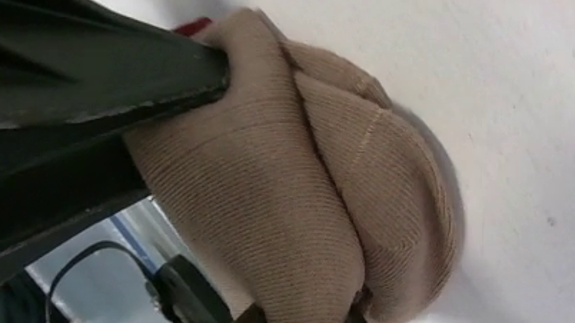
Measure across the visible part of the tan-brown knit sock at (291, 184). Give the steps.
True size: about 5.7 cm
Edges: (196, 252), (395, 112)
Apparent size = sqrt((395 - 196)^2 + (252 - 112)^2) = 243 px
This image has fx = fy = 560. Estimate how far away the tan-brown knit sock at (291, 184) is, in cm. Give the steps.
Distance = focal length * true size / apparent size = 560 * 5.7 / 243 = 13.1 cm
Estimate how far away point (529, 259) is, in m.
0.125
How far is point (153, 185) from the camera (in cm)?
13.8
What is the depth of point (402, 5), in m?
0.109
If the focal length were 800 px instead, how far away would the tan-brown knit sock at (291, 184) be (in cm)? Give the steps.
Distance = focal length * true size / apparent size = 800 * 5.7 / 243 = 18.8 cm
